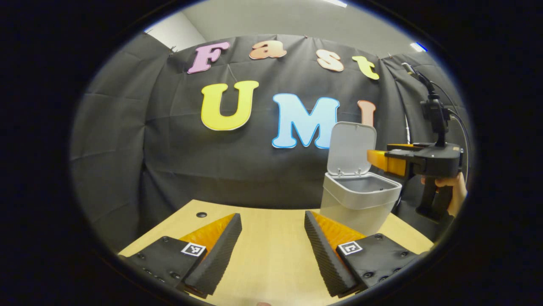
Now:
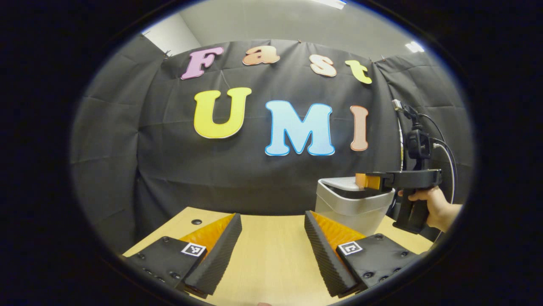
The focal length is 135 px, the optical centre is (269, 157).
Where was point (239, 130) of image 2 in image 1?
[246, 122]
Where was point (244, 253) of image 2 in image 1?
[248, 246]
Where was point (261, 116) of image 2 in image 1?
[268, 108]
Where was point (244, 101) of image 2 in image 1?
[251, 94]
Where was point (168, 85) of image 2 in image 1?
[175, 79]
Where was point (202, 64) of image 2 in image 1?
[209, 59]
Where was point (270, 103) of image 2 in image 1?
[277, 96]
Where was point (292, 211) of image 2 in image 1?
[300, 204]
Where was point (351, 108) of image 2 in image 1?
[358, 102]
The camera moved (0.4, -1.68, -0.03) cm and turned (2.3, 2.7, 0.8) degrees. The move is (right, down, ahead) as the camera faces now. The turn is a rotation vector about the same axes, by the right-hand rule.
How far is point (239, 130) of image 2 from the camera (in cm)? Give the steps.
In image 1: (246, 122)
Lens distortion: too large to triangulate
Depth ~ 71.9 cm
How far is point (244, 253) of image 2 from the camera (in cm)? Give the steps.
In image 1: (248, 246)
Lens distortion: too large to triangulate
Depth ~ 39.8 cm
